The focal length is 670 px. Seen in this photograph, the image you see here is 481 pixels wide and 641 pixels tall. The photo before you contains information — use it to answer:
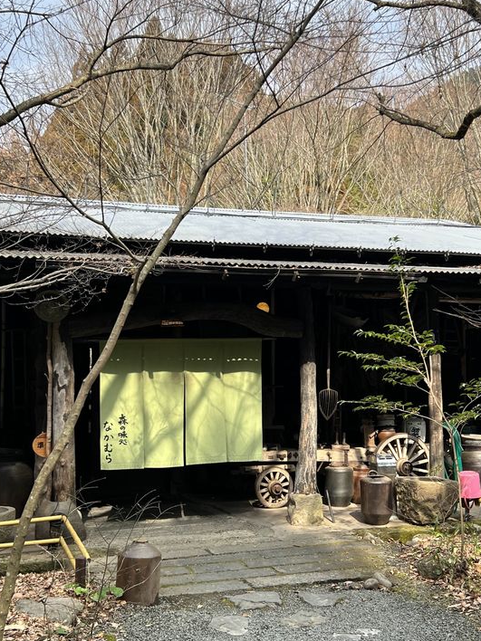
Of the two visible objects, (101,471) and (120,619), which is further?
(101,471)

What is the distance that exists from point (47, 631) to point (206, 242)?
186 inches

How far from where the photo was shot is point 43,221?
640cm

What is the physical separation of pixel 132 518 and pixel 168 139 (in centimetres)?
901

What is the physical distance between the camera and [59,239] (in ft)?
25.6

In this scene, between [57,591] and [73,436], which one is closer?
[57,591]

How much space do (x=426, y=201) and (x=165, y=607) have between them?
56.6 ft

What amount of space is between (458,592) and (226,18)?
17.0 feet

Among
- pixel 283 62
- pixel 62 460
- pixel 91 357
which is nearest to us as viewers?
pixel 283 62

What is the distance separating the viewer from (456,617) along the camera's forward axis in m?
5.46

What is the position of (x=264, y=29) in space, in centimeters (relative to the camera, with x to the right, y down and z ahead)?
(15, -188, 431)

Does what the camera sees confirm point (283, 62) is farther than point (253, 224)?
No

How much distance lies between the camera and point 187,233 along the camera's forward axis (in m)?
8.72

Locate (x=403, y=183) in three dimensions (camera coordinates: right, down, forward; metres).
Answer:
(4.99, -4.20, 20.41)

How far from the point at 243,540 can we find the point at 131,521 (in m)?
1.74

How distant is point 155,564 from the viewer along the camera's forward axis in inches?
225

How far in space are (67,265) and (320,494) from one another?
14.7 ft

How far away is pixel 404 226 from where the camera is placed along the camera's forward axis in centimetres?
1254

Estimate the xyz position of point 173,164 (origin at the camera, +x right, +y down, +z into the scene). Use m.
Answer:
(-1.54, -3.59, 15.38)

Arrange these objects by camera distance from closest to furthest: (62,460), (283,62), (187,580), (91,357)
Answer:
(283,62) < (187,580) < (62,460) < (91,357)

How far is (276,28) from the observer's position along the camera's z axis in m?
4.17

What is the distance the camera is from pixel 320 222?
12.3 m

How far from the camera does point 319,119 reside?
61.7 feet
